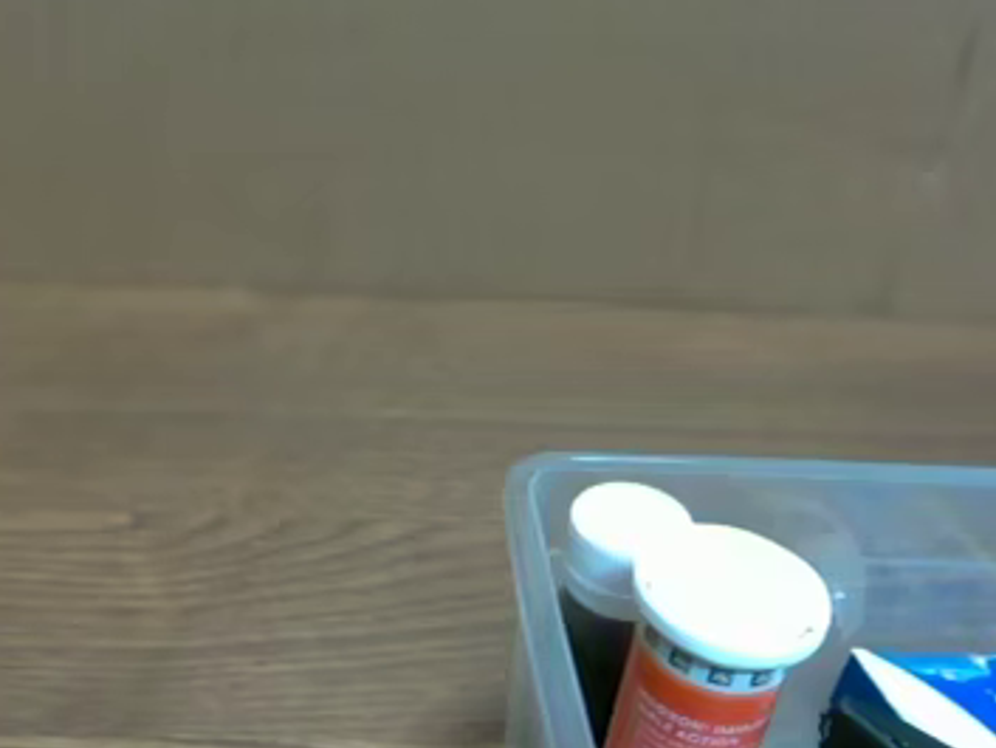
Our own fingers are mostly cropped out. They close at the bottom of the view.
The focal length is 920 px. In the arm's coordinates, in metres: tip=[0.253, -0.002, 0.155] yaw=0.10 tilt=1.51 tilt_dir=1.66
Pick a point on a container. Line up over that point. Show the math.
Container: pixel (974, 560)
Going straight down, the gripper lands: below the picture
Error right in the picture: about 0.196 m
Error up in the picture: about 0.156 m
Picture right, in the arm's axes = (cos(yaw), sin(yaw)) = (cos(0.10), sin(0.10)) = (0.995, 0.100)
Picture up, in the arm's axes = (-sin(yaw), cos(yaw)) = (-0.100, 0.995)
Move = error right * picture right + error up * picture up = 0.196 * (0.995, 0.100) + 0.156 * (-0.100, 0.995) = (0.179, 0.175) m
Goal = tip + move = (0.253, -0.002) + (0.179, 0.175) = (0.432, 0.173) m
Distance to move = sqrt(0.179^2 + 0.175^2) = 0.250 m
Lined up already (within 0.02 m)? 0.250 >= 0.02, so no
